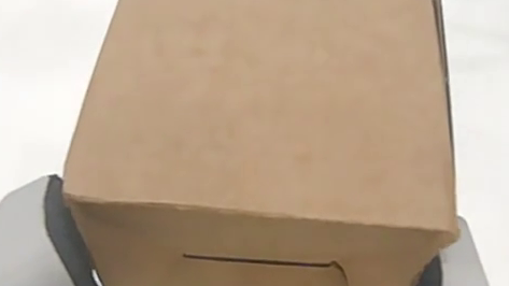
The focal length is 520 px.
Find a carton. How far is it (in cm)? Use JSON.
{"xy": [264, 96], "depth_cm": 10.9}
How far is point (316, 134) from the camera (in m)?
0.11
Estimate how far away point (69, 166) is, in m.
0.10
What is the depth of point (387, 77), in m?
0.12
